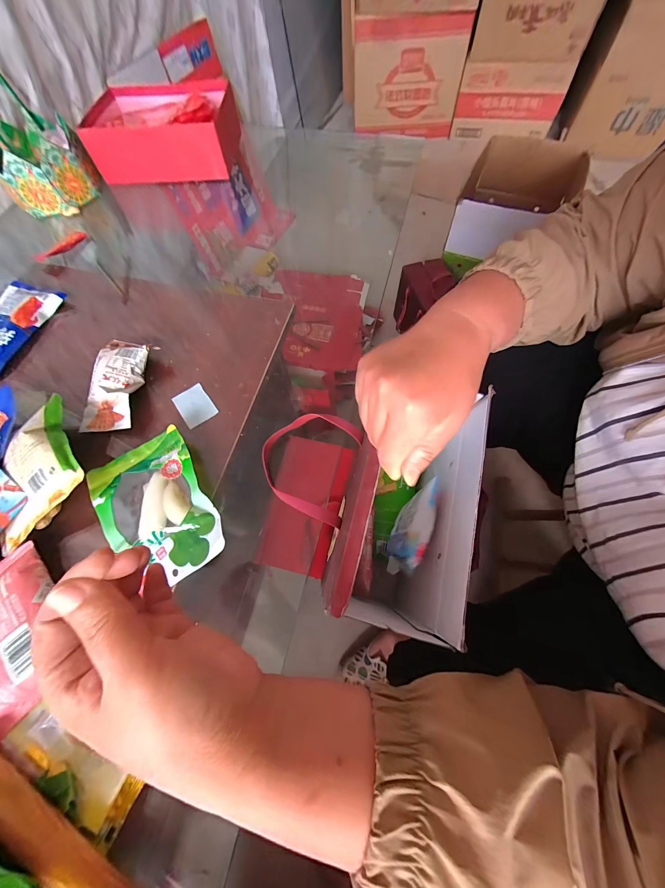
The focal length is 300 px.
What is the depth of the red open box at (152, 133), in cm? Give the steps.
Opposite edges: (78, 137), (240, 122)
Actual size ≈ 34.0 cm
Size in pixels = √((240 − 78)² + (137 − 122)²) = 163 px
Depth = focal length × actual size / size in pixels = 300 × 34.0 / 163 = 62.6 cm
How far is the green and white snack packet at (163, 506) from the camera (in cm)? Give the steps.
Opposite edges: (124, 453), (186, 578)
Actual size ≈ 15.2 cm
Size in pixels = √((186 − 124)² + (578 − 453)²) = 140 px
Depth = focal length × actual size / size in pixels = 300 × 15.2 / 140 = 32.6 cm
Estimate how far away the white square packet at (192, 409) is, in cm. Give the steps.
Opposite edges: (185, 390), (205, 422)
Actual size ≈ 4.9 cm
Size in pixels = √((205 − 185)² + (422 − 390)²) = 38 px
Depth = focal length × actual size / size in pixels = 300 × 4.9 / 38 = 38.7 cm
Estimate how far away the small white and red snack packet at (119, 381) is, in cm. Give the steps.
Opposite edges: (124, 342), (105, 432)
Actual size ≈ 11.8 cm
Size in pixels = √((124 − 105)² + (432 − 342)²) = 92 px
Depth = focal length × actual size / size in pixels = 300 × 11.8 / 92 = 38.5 cm
